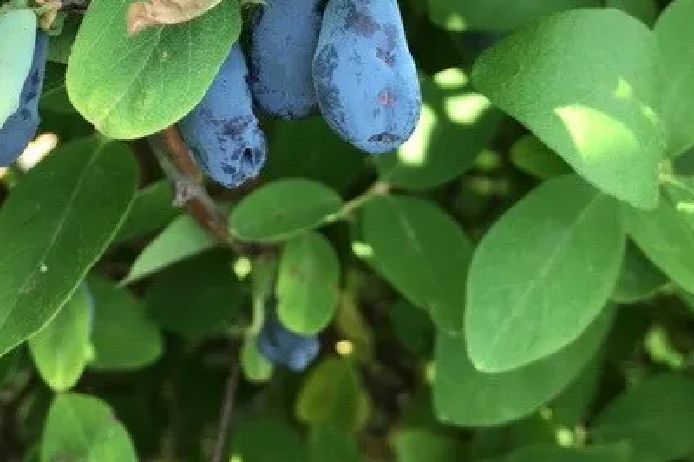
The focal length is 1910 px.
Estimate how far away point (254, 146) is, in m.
0.233
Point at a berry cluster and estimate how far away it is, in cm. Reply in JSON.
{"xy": [311, 72], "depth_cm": 22.8}
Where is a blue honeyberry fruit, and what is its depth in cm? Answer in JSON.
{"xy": [366, 65], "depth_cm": 22.0}
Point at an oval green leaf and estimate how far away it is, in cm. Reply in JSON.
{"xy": [45, 244], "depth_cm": 27.3}
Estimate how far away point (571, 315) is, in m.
0.270
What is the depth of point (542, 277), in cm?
27.5
